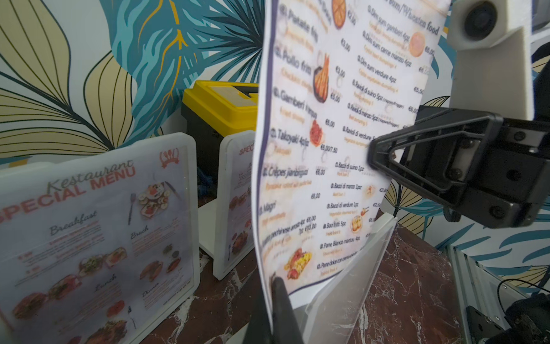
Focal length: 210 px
So is pixel (298,4) further from the camera than 16 centimeters, would you say?
Answer:
No
In terms of depth, which comes first from the camera: pixel (184,26) or pixel (63,85)?
Answer:
pixel (63,85)
Would pixel (133,13) be farther from the viewpoint than pixel (471,124)?
Answer:
Yes
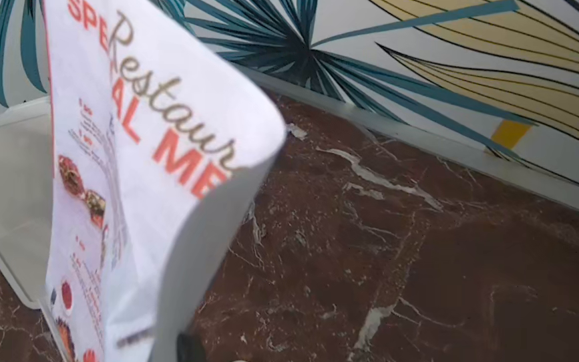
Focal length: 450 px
So is pixel (516,220) further from the camera than 81 centimeters, would you say?
Answer:
No
In terms of depth, which comes first from the camera: pixel (465,93) or pixel (6,55)?
Answer:
pixel (465,93)
Would pixel (154,234) be farther from the viewpoint than pixel (336,276)?
Answer:
No
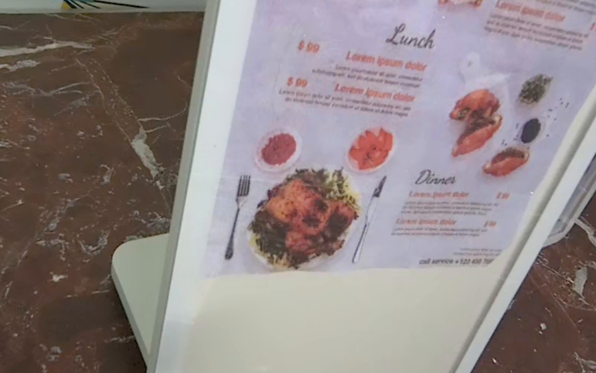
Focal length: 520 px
So is pixel (485,227) further from the camera than 9 centimeters, would you say?
Answer:
Yes
In terms of depth, which comes first from the camera: pixel (488,99) or pixel (383,279)?
Answer:
pixel (488,99)
Would pixel (83,236) be farther from the viewpoint than pixel (511,78)?
Answer:
Yes
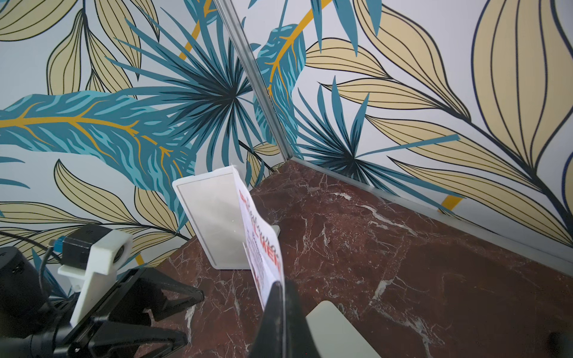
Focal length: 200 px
So is pixel (108,192) further from the camera than 33 centimeters, would you say?
Answer:
Yes
In terms of depth, which comes first from the camera: pixel (74,222) or pixel (104,285)?
Answer:
pixel (104,285)
Would pixel (272,334) be farther from the viewpoint than pixel (391,129)?
Answer:
No
